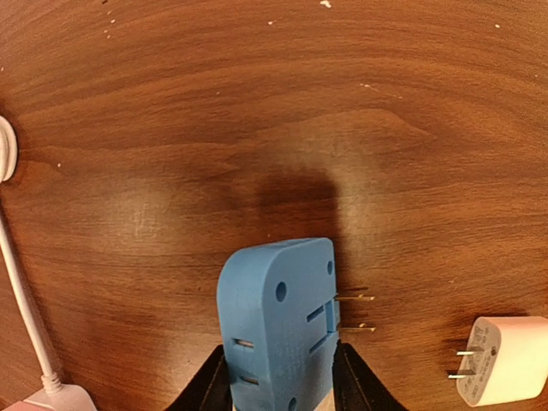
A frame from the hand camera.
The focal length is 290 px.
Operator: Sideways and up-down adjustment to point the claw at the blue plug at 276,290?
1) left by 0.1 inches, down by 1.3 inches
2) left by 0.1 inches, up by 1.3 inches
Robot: 2
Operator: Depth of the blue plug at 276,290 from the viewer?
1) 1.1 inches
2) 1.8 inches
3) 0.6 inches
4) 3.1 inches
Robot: 4
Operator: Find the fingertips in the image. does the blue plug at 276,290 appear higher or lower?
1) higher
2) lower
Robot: 1
